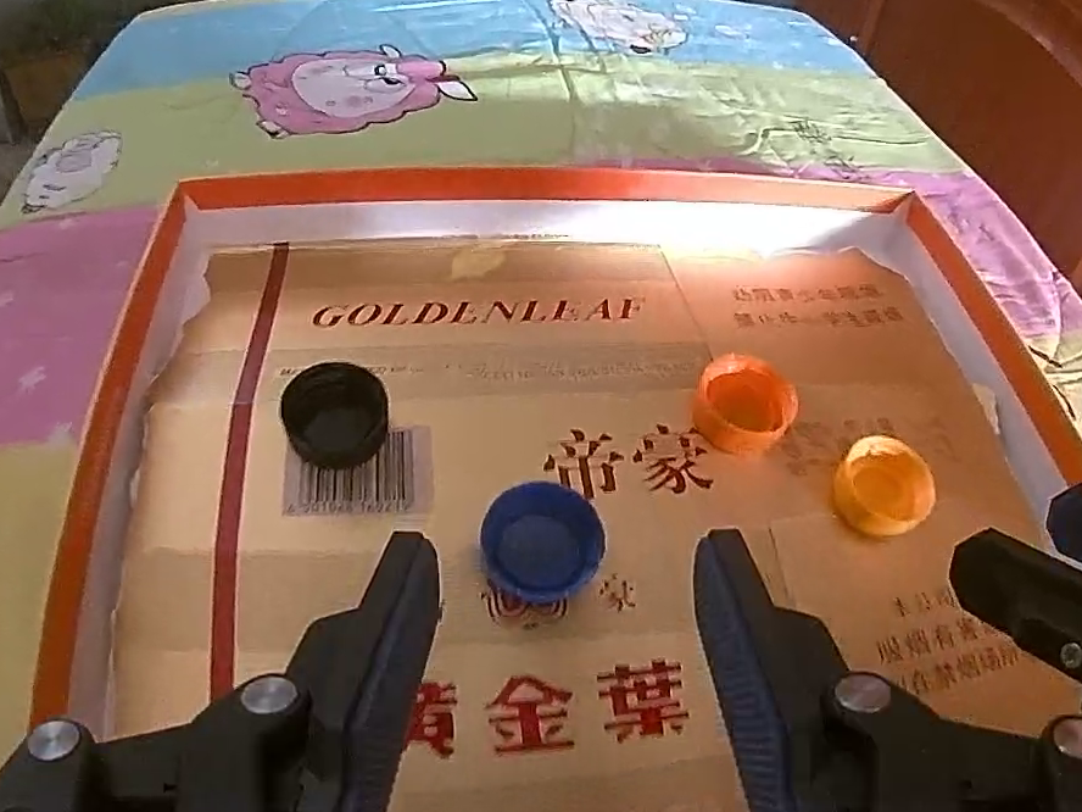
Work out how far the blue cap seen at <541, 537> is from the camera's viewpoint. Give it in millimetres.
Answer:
Approx. 181mm
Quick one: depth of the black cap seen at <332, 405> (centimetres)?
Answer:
Approx. 19.7cm
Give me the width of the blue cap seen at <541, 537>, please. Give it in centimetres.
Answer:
Approx. 3.0cm
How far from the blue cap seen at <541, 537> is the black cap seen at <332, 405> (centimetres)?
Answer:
Approx. 6.8cm
